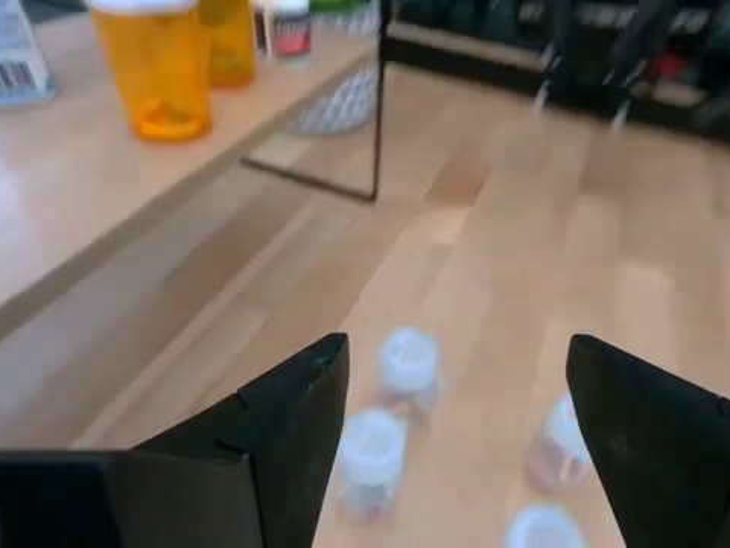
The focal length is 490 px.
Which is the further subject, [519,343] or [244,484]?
[519,343]

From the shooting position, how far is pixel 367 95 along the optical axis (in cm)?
56.1

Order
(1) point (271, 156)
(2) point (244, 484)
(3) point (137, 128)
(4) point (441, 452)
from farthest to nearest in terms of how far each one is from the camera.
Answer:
(1) point (271, 156) → (4) point (441, 452) → (3) point (137, 128) → (2) point (244, 484)

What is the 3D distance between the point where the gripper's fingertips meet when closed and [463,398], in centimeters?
22.8

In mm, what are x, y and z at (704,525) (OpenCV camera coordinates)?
(42, 31, 56)

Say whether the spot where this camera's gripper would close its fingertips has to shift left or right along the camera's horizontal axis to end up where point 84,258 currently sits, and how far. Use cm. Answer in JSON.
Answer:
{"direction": "left", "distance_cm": 12.0}

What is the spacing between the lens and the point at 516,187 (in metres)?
0.504

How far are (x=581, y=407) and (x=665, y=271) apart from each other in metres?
0.397

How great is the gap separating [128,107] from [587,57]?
1.454ft

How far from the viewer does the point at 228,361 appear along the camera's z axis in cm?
33.5

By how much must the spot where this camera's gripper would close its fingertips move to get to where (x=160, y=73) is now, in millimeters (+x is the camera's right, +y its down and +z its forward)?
(-109, -107, 115)

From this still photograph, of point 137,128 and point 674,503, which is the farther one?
point 137,128

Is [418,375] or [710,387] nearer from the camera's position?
[418,375]

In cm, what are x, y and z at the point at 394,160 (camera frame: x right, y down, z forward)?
(3.3, -12.3, 53.5)

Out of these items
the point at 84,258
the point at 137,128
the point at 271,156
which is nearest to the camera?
the point at 84,258

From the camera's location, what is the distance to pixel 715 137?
1.983 ft

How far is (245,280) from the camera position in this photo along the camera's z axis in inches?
15.65

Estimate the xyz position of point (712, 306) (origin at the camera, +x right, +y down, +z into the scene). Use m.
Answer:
(0.291, 0.027, 0.384)

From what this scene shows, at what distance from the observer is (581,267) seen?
0.418 m

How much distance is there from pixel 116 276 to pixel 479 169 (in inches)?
14.22

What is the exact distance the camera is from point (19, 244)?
7.10 inches

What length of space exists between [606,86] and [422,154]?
281 mm

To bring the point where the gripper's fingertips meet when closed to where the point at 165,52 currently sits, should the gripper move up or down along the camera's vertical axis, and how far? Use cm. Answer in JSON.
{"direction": "up", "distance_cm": 11.5}

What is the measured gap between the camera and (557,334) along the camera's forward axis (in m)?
0.365

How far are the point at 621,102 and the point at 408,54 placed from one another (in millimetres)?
316

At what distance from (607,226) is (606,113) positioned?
9.98 inches

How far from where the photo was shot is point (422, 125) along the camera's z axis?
0.599m
